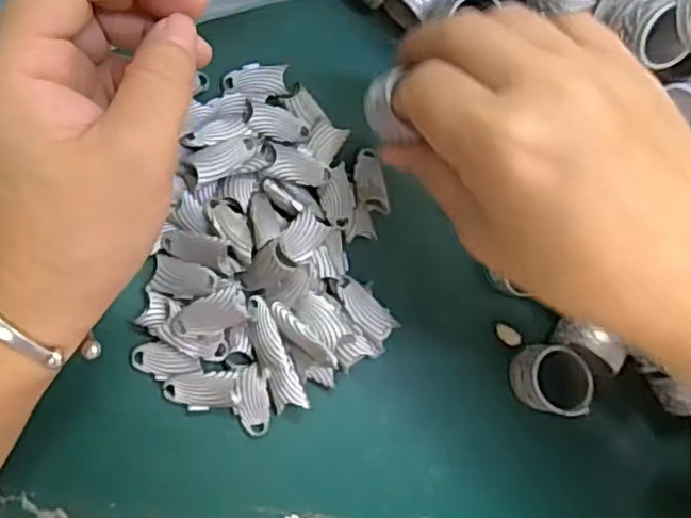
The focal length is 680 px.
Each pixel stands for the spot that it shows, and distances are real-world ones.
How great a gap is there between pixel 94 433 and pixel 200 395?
0.145 feet

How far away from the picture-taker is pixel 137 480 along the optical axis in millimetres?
269

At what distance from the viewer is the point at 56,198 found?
0.168 metres

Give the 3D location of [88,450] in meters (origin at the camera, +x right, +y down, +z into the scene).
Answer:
(-0.102, 0.075, 0.264)

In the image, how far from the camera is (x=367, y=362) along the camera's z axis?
1.005 ft

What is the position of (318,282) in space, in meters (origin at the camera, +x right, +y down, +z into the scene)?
(-0.014, 0.009, 0.295)

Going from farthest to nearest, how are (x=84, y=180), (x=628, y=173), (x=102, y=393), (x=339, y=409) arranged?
(x=339, y=409) → (x=102, y=393) → (x=628, y=173) → (x=84, y=180)

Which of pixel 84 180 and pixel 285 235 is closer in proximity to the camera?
pixel 84 180

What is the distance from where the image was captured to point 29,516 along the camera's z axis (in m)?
0.253

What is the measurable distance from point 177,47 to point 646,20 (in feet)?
0.606

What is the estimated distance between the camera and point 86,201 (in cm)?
17.0

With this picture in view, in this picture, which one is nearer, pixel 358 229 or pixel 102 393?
pixel 102 393

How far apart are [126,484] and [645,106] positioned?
0.226m

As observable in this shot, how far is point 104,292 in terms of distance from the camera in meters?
0.191

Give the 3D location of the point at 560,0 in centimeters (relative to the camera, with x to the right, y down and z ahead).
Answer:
(8.7, -11.0, 29.8)

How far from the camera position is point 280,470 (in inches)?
11.40

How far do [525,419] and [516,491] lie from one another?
0.097 ft

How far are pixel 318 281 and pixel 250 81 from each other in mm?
94

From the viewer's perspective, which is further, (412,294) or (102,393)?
(412,294)

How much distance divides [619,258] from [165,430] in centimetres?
17.4

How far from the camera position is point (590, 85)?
0.219 m

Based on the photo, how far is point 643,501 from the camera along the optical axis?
1.128 ft

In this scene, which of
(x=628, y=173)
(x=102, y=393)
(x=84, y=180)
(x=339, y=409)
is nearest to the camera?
(x=84, y=180)
